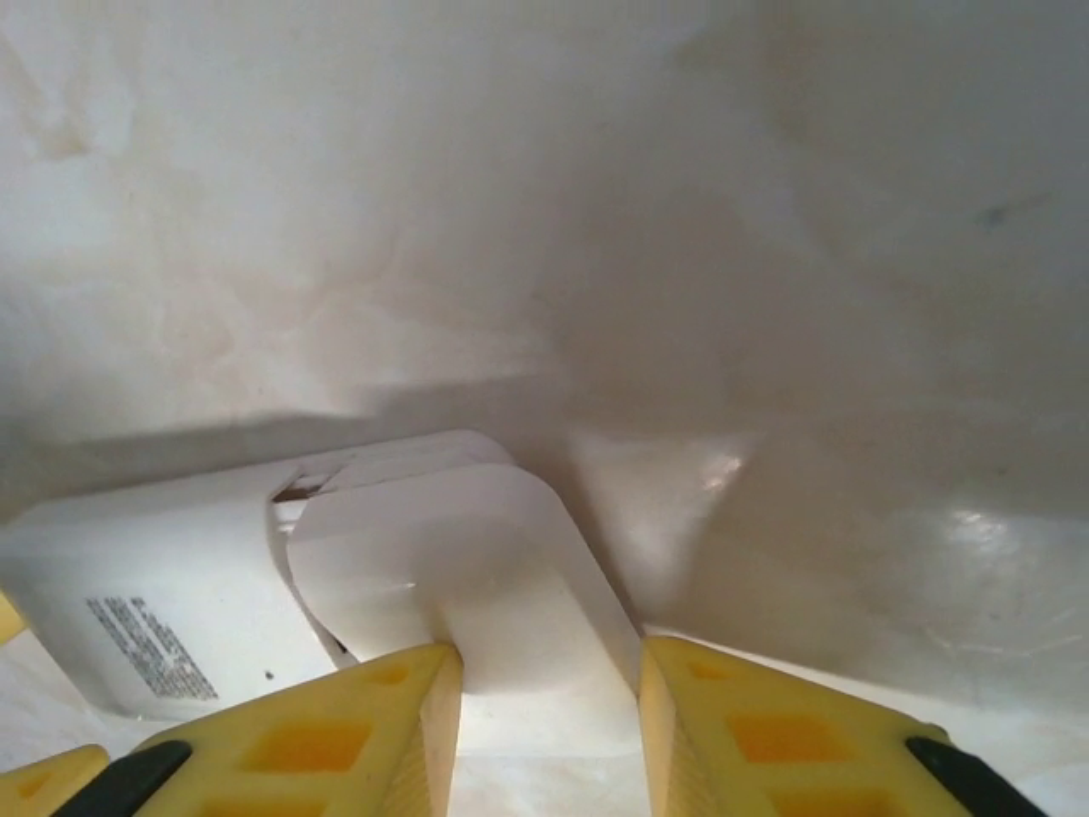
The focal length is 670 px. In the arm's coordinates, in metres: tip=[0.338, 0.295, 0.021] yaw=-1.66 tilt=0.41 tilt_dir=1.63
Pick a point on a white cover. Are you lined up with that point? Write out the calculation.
White cover: at (451, 571)
Where the gripper would land: (549, 668)
Gap right in the image ≈ -0.013 m
Gap up in the image ≈ 0.015 m
Image right, in the arm's axes = (cos(yaw), sin(yaw)) = (cos(-1.66), sin(-1.66)) = (-0.089, -0.996)
Image up, in the arm's axes = (-sin(yaw), cos(yaw)) = (0.996, -0.089)
Move = gap right * image right + gap up * image up = -0.013 * (-0.089, -0.996) + 0.015 * (0.996, -0.089) = (0.016, 0.012) m
New position = tip + move = (0.338, 0.295) + (0.016, 0.012) = (0.354, 0.307) m
Length of the move = sqrt(0.016^2 + 0.012^2) = 0.02000 m
Lined up (within 0.02 m)? 0.02000 >= 0.02, so no
